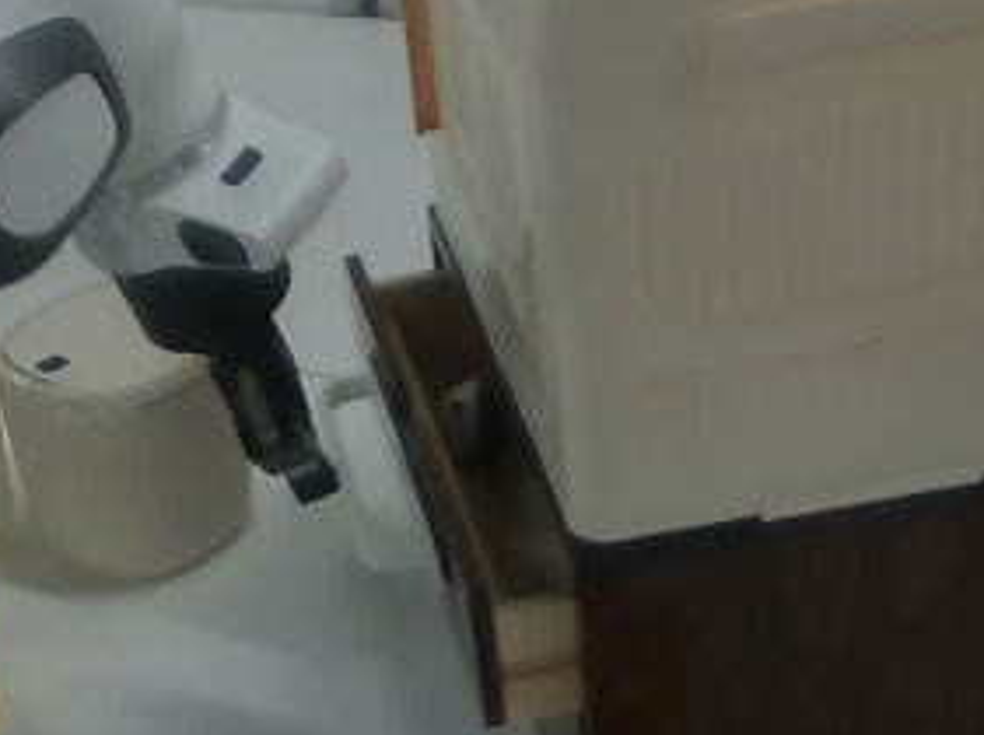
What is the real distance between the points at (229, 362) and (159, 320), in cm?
3.7
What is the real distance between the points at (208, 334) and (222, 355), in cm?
1.3
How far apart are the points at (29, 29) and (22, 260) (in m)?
0.087
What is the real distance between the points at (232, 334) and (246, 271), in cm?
3.0
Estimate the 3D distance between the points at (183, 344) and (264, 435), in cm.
5.4
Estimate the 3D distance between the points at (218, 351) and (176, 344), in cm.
1.9
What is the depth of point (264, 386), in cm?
95.3
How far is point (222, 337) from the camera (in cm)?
93.7
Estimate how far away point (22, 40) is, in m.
0.797
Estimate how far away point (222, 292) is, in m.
0.923
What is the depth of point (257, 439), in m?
0.947
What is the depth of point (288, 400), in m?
0.995
